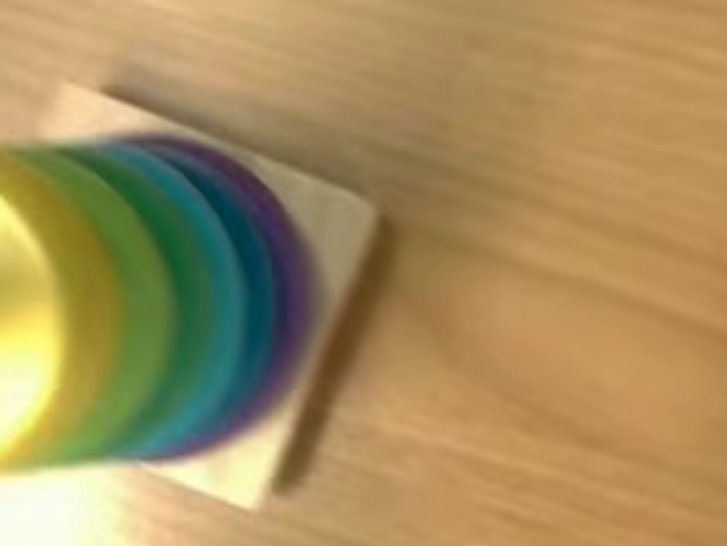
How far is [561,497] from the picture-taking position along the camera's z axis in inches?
10.99

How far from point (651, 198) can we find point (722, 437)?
0.066 meters

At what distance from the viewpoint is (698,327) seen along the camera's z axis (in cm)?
27.4

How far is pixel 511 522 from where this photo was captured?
281mm

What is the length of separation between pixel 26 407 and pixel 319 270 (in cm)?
12.0

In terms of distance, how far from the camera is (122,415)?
17.7 cm

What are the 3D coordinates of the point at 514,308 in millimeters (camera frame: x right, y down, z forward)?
(40, 10, 279)

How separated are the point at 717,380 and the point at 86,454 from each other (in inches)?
6.65

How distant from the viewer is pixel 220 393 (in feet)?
0.711

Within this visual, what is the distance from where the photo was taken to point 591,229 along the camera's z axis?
0.908ft

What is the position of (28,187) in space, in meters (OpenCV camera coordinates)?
(-0.048, -0.012, 0.159)

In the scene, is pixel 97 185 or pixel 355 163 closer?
pixel 97 185

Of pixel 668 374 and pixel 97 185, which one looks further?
pixel 668 374

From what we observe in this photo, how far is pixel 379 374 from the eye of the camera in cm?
28.3

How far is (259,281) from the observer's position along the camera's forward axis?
227 millimetres

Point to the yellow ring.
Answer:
(20, 333)

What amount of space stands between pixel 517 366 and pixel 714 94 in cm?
8.7

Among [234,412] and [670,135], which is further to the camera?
[670,135]
